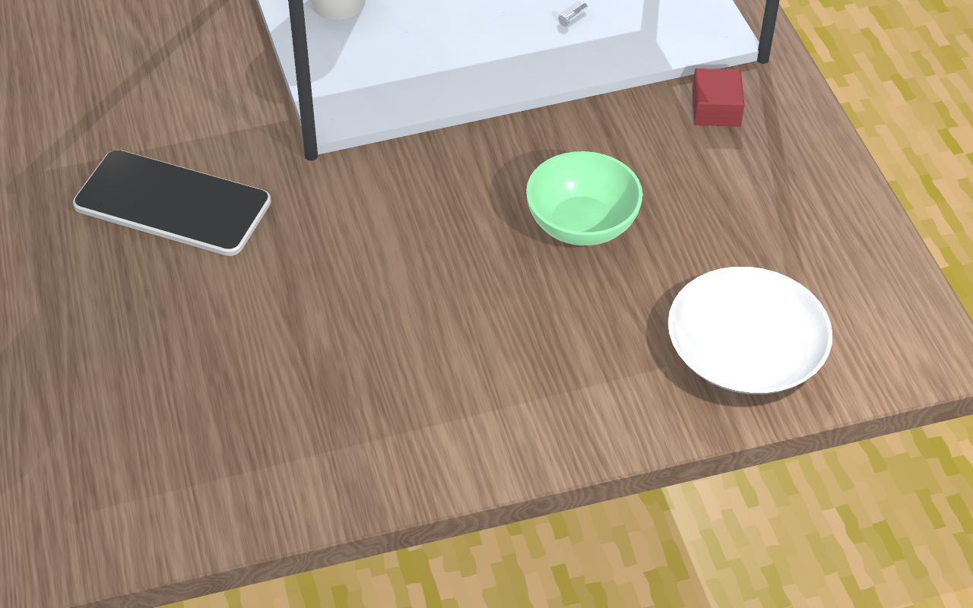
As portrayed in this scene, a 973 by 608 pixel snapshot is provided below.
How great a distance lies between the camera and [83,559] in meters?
1.224

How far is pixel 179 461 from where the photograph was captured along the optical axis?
1.281 meters

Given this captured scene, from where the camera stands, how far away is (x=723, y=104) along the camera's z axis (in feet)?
4.928

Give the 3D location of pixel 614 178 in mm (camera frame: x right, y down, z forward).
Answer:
(111, -108, 1450)

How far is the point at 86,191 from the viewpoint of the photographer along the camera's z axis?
1.453 metres

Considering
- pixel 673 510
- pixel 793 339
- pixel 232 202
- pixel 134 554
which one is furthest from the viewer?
pixel 673 510

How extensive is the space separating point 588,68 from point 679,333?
32.7cm

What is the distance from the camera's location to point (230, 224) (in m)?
1.430

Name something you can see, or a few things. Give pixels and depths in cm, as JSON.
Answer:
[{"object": "bowl", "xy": [584, 197], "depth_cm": 145.9}, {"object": "phone", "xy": [172, 202], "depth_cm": 144.6}]

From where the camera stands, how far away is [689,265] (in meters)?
1.414

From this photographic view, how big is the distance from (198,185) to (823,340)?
54.9cm

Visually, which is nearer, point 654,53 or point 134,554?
point 134,554

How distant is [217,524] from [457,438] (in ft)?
0.637

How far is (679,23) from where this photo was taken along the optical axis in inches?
62.88

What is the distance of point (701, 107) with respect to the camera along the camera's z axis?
1.505 meters

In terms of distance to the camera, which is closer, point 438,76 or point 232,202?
point 232,202

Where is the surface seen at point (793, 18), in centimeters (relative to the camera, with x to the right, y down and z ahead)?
(46.5, -43.3, 254.9)

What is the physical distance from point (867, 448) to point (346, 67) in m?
0.857
